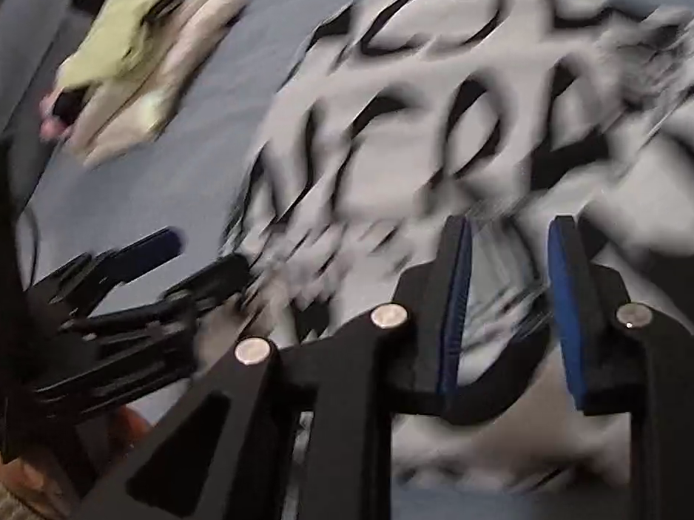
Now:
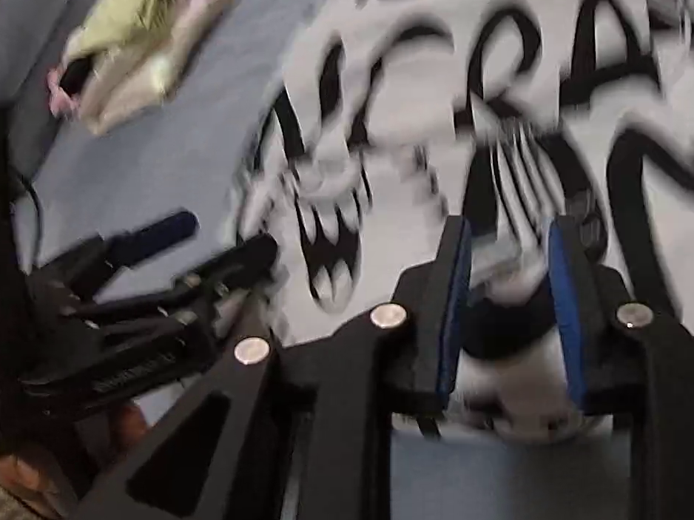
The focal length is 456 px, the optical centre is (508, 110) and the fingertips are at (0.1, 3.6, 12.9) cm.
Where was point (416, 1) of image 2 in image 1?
[393, 68]
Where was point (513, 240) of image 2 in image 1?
[479, 314]
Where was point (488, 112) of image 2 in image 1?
[460, 188]
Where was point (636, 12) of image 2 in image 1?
[605, 86]
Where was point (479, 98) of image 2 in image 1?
[451, 173]
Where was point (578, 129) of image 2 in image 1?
[542, 211]
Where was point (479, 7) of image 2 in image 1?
[453, 79]
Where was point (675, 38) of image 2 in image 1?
[641, 113]
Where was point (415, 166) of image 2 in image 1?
[390, 236]
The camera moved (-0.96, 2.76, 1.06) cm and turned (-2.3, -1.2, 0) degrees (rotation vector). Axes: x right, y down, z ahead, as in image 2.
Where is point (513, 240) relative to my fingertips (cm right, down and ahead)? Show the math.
Match in image 1: (479, 314)
Lens distortion: too large to triangulate
Depth ~ 16.3 cm
Right of the camera ~ 0.2 cm
Down from the camera ~ 4.8 cm
From the fingertips = (right, down, depth) - fingertips = (0.2, 4.8, 16.3) - (0.1, 3.6, 12.9) = (0.1, 1.2, 3.4) cm
Between the fingers? no
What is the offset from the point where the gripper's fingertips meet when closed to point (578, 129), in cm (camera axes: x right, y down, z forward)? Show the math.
Match in image 1: (542, 211)
Lens distortion: small
Corrected for the turn = (542, 211) rotated by (2.3, 1.2, 0) degrees = (551, 192)
Shift in y = 192 - 129 = 63 px
Pixels from centre = 192 - 110 = 82 px
Depth = (focal length * move down - pixels from centre * move ahead) / shift = (456 * 2.76 - 82 * 1.06) / 63 = (1258.56 - 86.92) / 63 = 1171.64 / 63 = 18.6 cm
Right of the camera = (x - centre x) * depth / focal length = (578 - 508) * 18.6 / 456 = 2.9 cm
Down from the camera = (y - centre y) * depth / focal length = (129 - 110) * 18.6 / 456 = 0.8 cm
From the fingertips = (right, down, depth) - fingertips = (2.9, 0.8, 18.6) - (0.1, 3.6, 12.9) = (2.8, -2.8, 5.7) cm
Between the fingers? no
